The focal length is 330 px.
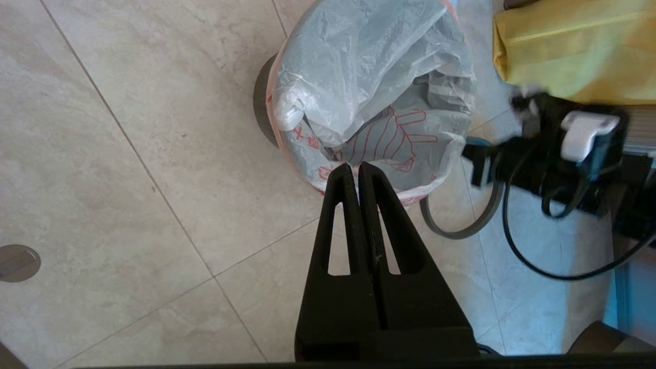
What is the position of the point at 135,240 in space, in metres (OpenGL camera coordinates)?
(-0.327, -0.088, -0.558)

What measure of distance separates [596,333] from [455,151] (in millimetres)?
1222

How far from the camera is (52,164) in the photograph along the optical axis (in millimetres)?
493

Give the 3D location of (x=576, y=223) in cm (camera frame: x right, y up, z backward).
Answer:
(77.7, -11.1, -103.3)

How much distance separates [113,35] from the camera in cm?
49.0

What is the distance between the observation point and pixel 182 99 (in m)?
0.54

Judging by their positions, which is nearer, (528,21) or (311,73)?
(311,73)

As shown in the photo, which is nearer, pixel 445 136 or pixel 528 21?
pixel 445 136

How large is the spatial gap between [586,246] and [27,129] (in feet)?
4.73

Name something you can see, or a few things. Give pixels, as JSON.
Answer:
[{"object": "small round black plastic bin", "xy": [262, 110]}]

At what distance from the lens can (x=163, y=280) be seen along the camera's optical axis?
1.935ft

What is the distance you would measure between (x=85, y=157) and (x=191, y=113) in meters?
0.17

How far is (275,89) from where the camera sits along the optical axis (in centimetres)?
32.1

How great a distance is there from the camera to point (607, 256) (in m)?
1.15

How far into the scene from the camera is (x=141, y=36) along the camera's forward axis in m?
0.50

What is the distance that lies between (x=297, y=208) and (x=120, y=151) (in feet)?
1.03

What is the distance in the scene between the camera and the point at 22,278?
0.51 metres

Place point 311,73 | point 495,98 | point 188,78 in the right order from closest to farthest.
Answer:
point 311,73
point 188,78
point 495,98
